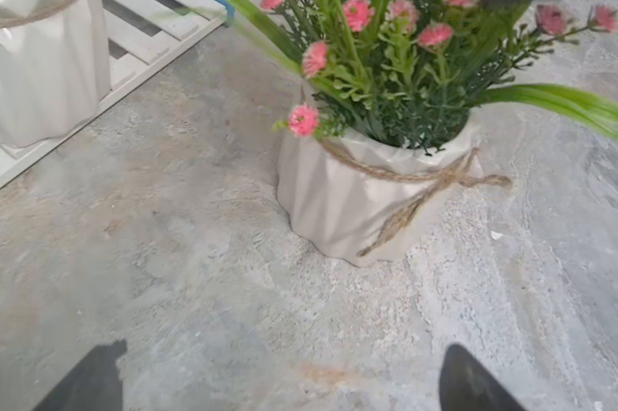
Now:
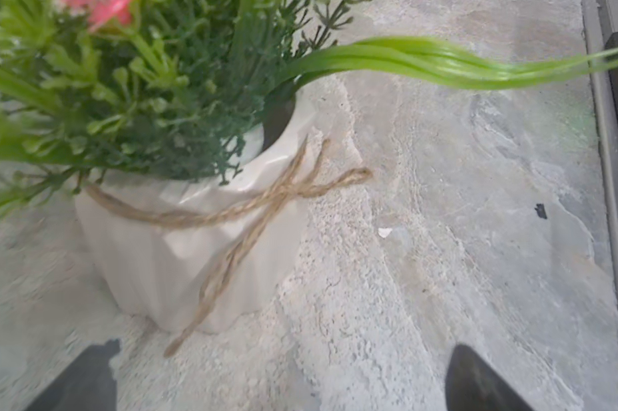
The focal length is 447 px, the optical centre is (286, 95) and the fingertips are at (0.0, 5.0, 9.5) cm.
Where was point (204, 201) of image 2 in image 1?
[402, 164]
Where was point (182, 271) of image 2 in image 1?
[366, 209]
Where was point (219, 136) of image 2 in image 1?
[419, 120]
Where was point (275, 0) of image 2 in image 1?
[496, 42]
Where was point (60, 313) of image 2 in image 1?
[250, 219]
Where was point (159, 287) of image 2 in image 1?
[340, 217]
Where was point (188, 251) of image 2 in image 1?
[376, 196]
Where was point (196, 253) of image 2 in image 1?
[381, 199]
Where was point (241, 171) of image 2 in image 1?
[440, 150]
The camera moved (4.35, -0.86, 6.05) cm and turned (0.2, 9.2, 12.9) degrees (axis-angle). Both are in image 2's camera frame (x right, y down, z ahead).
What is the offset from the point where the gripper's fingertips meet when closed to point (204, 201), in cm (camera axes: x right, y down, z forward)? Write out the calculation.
Match in image 1: (402, 164)
Lens distortion: small
Without the rotation = (402, 164) rotated by (-0.2, -9.2, -12.9) degrees = (341, 145)
Disparity in x = 341 - 204 = 137 px
Pixels from centre = 341 - 286 = 55 px
Depth = (focal length · move right - pixels from centre · move ahead) / disparity = (447 · 4.35 - 55 · 6.05) / 137 = (1944.45 - 332.75) / 137 = 1611.7 / 137 = 11.8 cm
Right of the camera ≈ -2.2 cm
Down from the camera ≈ 2.6 cm
Offset = (right, down, depth) - fingertips = (-2.2, 2.6, 11.8) - (0.0, 5.0, 9.5) = (-2.2, -2.4, 2.3) cm
Between the fingers? no
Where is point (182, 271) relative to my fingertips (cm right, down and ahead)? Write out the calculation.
Match in image 1: (366, 209)
Lens distortion: small
Without the rotation = (366, 209) rotated by (-0.2, -9.2, -12.9) degrees = (317, 196)
Disparity in x = 317 - 182 = 135 px
Pixels from centre = 317 - 286 = 31 px
Depth = (focal length · move right - pixels from centre · move ahead) / disparity = (447 · 4.35 - 31 · 6.05) / 135 = (1944.45 - 187.55) / 135 = 1756.9 / 135 = 13.0 cm
Right of the camera ≈ -3.0 cm
Down from the camera ≈ 4.8 cm
Offset = (right, down, depth) - fingertips = (-3.0, 4.8, 13.0) - (0.0, 5.0, 9.5) = (-3.0, -0.2, 3.5) cm
Between the fingers? no
